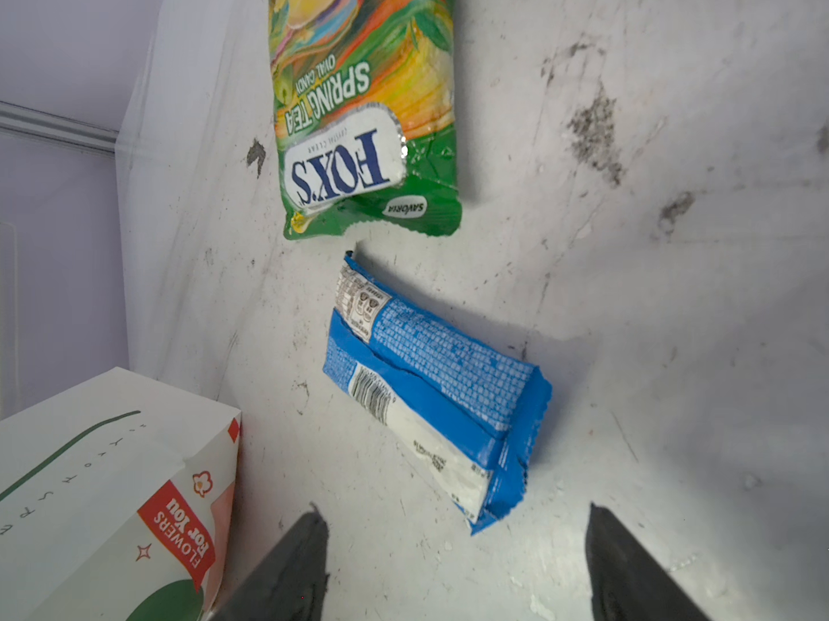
### The green packet, left of the hand or right of it?
left

### Advance the TCP 20 centimeters along its approach direction: would it remain short of the green packet?
no

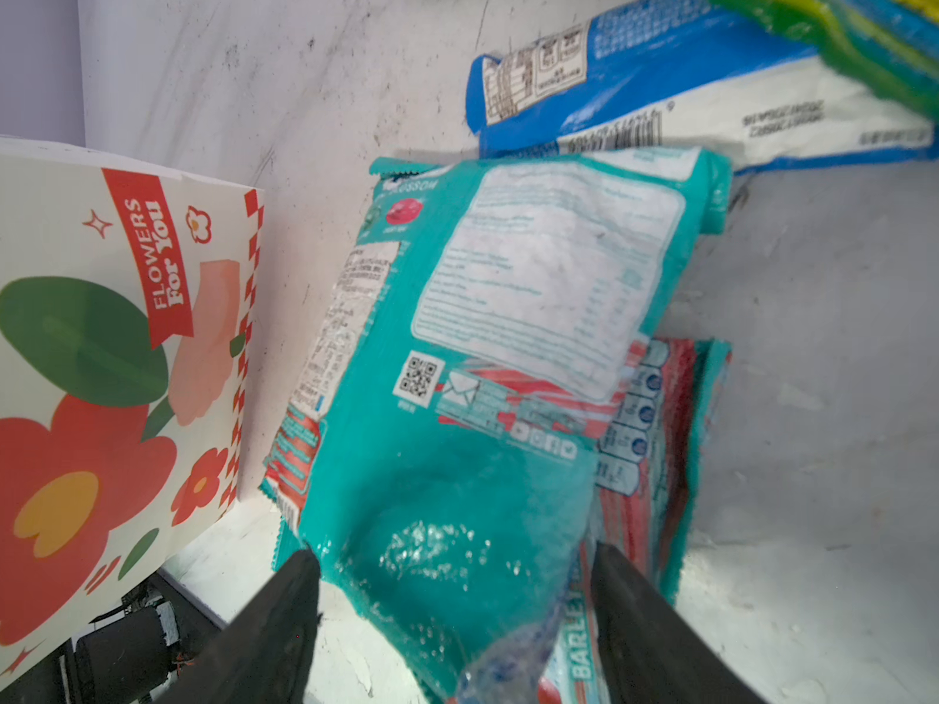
### The large teal snack packet near (501, 296), left of the hand or right of it?
right

### Advance the TCP 5.8 centimeters along its approach direction: would it remain short of the large teal snack packet near (501, 296)?
no

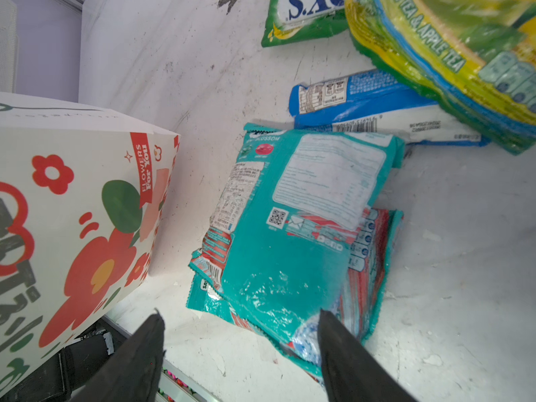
### The large teal snack packet near (307, 179), left of the hand or right of it?
right

### Advance the TCP 4 centimeters along its approach direction: would it remain short of the large teal snack packet near (307, 179)?
yes

